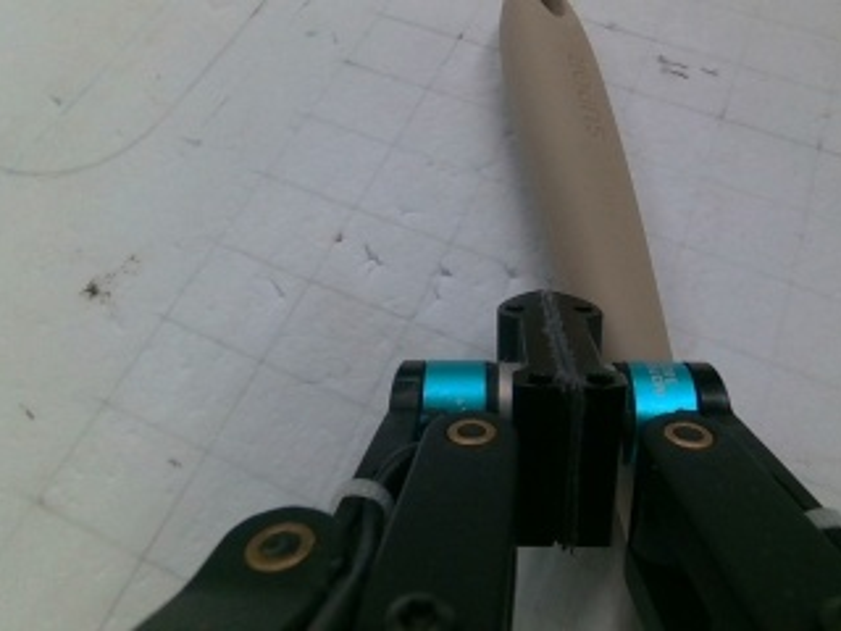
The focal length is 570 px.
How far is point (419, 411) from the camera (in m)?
0.074
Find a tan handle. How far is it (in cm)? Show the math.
Position in the image: (576, 164)
Edge pixels: (538, 192), (627, 170)
Span in pixels = √((627 - 538)² + (192 - 170)²) = 92 px
Physical span ≈ 1.7 cm
Depth = focal length × physical span / span in pixels = 570 × 1.7 / 92 = 10.5 cm
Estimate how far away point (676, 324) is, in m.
0.118
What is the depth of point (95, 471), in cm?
10.6
